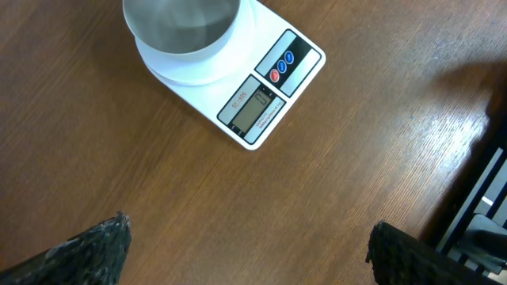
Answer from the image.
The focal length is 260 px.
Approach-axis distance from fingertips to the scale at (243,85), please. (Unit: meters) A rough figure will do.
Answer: 0.24 m
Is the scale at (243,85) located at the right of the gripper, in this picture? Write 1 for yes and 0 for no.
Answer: 0
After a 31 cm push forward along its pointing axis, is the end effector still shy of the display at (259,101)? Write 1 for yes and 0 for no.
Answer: 0
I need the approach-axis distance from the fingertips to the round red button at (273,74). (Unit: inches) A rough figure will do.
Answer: 10 in
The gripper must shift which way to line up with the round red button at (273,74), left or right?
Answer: right
